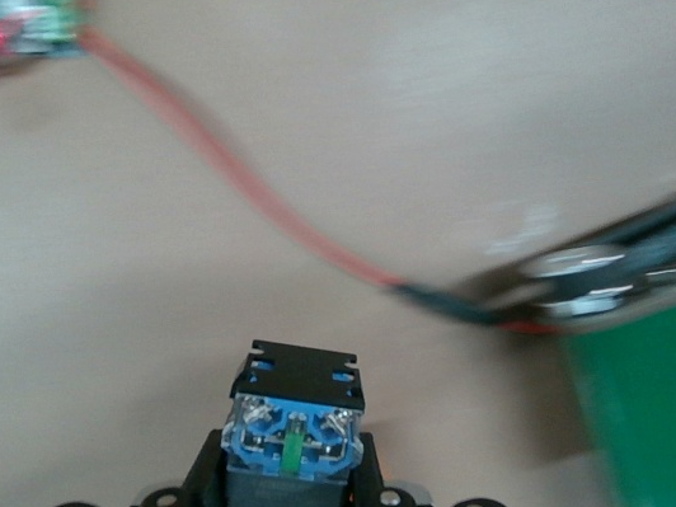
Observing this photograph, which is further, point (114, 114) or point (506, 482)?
point (506, 482)

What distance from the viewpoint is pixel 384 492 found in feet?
0.381

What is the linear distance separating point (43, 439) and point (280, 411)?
7.95 inches

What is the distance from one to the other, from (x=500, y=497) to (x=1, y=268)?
29.5 centimetres

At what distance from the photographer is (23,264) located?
9.60 inches

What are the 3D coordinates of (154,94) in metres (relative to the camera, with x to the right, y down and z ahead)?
(-0.088, -0.076, 0.236)

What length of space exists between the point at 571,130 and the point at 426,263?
0.097 meters

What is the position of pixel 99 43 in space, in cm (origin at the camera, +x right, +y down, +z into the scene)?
(-11.3, -9.9, 23.1)

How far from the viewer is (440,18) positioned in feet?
0.781

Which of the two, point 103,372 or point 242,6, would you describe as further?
point 103,372

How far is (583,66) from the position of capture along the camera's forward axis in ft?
0.801

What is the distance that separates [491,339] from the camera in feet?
0.855

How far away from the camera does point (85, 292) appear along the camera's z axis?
247 mm

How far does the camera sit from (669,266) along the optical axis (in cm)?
19.8

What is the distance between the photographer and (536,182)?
251 mm

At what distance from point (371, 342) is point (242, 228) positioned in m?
0.089

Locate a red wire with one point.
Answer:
(229, 177)
